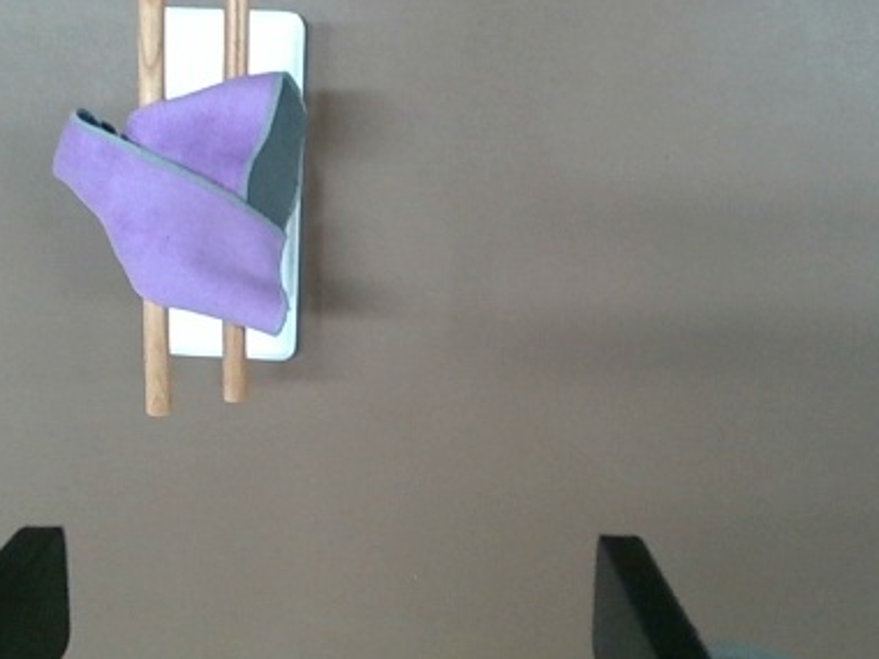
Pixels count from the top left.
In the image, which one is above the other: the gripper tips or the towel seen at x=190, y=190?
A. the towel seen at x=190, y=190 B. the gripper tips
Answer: A
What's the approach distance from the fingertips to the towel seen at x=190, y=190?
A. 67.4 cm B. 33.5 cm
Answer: B
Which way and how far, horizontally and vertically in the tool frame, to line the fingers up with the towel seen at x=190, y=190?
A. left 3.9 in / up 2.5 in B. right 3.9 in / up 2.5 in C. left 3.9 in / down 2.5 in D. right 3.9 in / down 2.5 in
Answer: A
